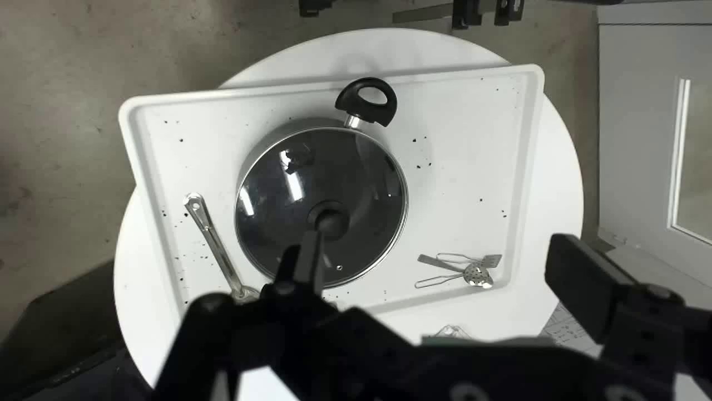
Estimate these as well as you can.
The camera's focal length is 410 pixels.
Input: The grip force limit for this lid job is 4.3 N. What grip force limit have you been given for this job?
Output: The grip force limit is 4.3 N.
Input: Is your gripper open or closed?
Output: My gripper is open, with its two dark fingers spread apart.
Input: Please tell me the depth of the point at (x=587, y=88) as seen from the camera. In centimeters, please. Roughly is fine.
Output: 164 cm
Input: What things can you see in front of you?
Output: I can see a lidded pot with a black handle, a metal utensil, some small metal utensils, a white tray and a round white table.
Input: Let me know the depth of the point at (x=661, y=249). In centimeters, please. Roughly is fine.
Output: 157 cm
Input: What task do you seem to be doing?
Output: I seem to be handling the glass lid of a pot on a white tray.
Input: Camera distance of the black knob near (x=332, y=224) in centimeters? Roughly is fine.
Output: 58 cm
